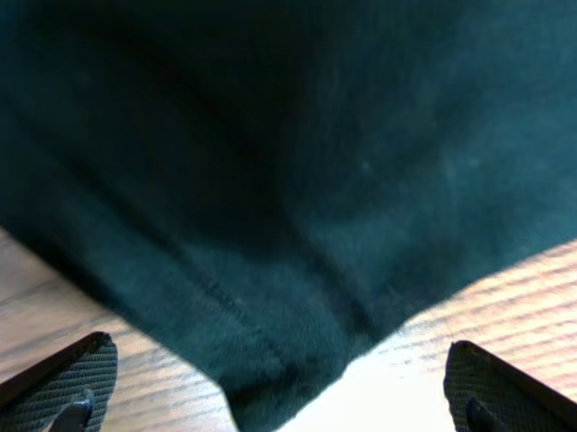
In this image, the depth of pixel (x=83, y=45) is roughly 0.073 meters.
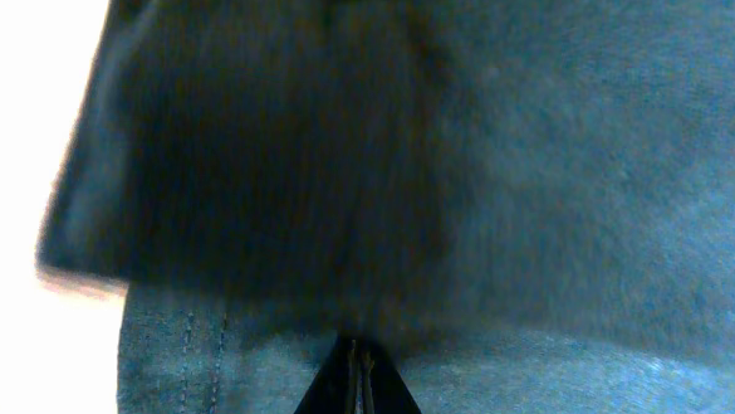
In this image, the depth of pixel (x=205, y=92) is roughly 0.089 meters.
